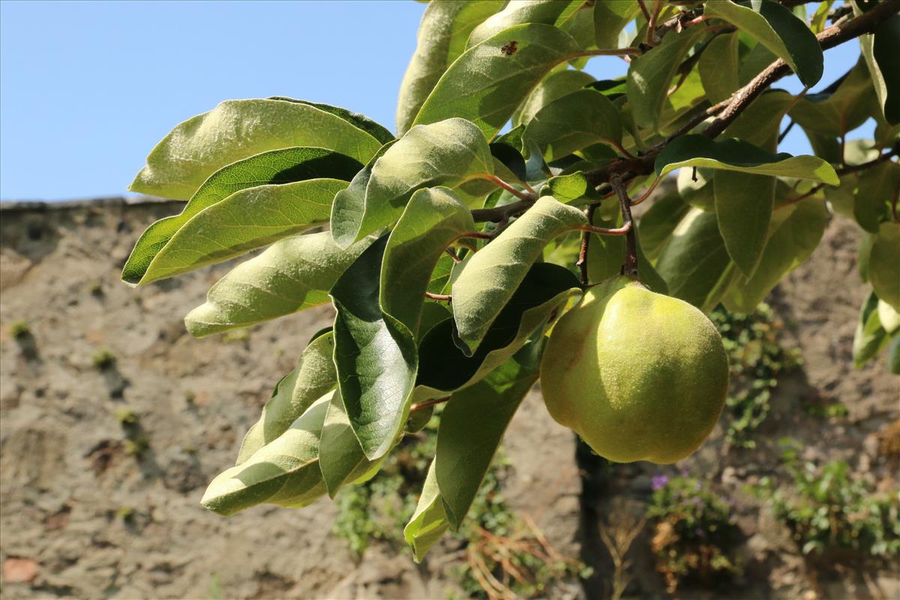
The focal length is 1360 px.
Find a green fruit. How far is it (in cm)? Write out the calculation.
Location: (634, 373)
Edge pixels: (559, 321), (712, 425)
Apparent size = sqrt((712 - 559)^2 + (425 - 321)^2) = 185 px
Real size ≈ 7.7 cm
Distance = focal length * real size / apparent size = 1360 * 7.7 / 185 = 56.6 cm
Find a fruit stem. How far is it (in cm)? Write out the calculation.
Location: (627, 224)
Edge pixels: (618, 174), (634, 277)
Apparent size = sqrt((634 - 618)^2 + (277 - 174)^2) = 104 px
Real size ≈ 4.7 cm
Distance = focal length * real size / apparent size = 1360 * 4.7 / 104 = 61.5 cm
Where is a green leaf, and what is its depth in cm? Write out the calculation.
Location: (244, 141)
Edge pixels: (138, 174), (364, 130)
Apparent size = sqrt((364 - 138)^2 + (174 - 130)^2) = 230 px
Real size ≈ 10.3 cm
Distance = focal length * real size / apparent size = 1360 * 10.3 / 230 = 60.9 cm
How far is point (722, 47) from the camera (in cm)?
78.2
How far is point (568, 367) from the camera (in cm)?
57.2
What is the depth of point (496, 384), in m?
0.619
